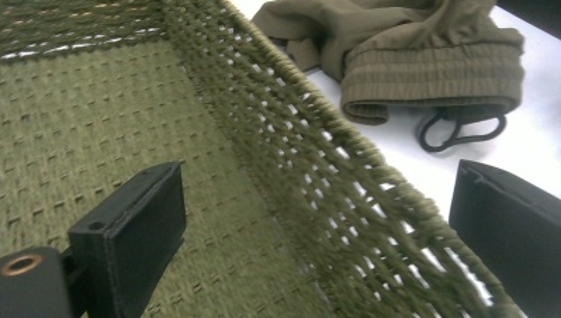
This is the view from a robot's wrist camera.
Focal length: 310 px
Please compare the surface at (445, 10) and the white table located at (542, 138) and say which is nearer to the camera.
Looks like the surface at (445, 10).
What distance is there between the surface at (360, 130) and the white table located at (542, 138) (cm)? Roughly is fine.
Estimated: 21 cm.
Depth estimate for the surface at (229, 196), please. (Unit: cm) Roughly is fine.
Roughly 23 cm from the viewpoint.
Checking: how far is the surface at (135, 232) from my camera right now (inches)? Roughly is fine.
3 in, roughly.
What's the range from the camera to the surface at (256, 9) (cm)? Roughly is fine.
Somewhere near 44 cm.
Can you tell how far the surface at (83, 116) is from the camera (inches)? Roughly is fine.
It's 10 in away.
